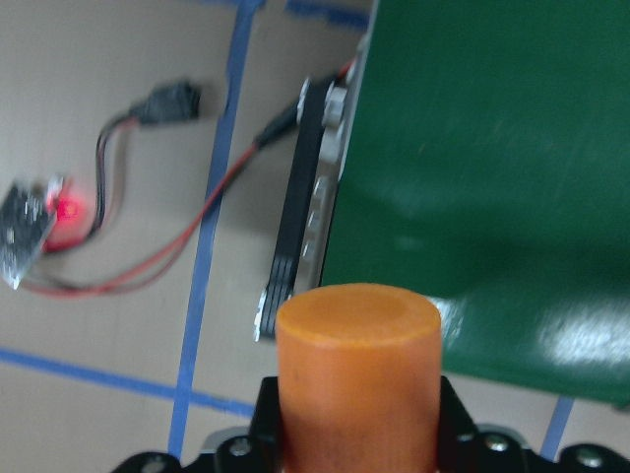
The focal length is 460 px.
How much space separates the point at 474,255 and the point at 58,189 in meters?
0.242

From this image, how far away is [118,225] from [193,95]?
94 millimetres

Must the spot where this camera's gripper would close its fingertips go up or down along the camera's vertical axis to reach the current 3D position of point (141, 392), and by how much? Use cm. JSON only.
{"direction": "down", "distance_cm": 4.5}

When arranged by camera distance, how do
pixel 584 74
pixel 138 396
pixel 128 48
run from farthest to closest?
pixel 138 396 > pixel 128 48 > pixel 584 74

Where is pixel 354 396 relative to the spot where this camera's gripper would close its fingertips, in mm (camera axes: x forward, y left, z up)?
(-43, 3, 17)

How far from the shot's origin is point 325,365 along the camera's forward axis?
0.118 meters

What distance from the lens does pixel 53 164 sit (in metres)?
0.280

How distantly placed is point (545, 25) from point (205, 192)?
0.194m

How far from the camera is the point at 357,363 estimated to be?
116mm

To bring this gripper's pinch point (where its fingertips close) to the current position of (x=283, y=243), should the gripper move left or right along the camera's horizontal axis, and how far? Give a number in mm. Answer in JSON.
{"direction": "left", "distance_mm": 28}

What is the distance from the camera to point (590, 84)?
18.3cm

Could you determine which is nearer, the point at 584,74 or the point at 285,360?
the point at 285,360

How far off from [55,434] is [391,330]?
0.983 feet

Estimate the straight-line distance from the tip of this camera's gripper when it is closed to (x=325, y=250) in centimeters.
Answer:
6.8

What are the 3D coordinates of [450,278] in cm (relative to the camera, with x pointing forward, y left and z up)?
(20.0, -5.8, -1.8)

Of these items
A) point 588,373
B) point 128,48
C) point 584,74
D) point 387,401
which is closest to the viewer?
point 387,401

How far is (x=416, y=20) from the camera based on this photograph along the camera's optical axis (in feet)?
0.602

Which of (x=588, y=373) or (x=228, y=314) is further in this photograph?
(x=228, y=314)

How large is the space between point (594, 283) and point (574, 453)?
0.372 ft

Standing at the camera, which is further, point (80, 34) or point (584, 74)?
point (80, 34)

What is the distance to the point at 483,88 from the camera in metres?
0.186

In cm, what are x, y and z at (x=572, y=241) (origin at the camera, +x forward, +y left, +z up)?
(19.3, -10.8, -0.2)

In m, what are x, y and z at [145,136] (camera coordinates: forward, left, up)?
(0.273, 0.103, 0.061)

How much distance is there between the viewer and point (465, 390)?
0.288 meters

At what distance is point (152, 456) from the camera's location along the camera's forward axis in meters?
0.105

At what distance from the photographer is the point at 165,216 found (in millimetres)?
281

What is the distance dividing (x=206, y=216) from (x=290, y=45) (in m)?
0.111
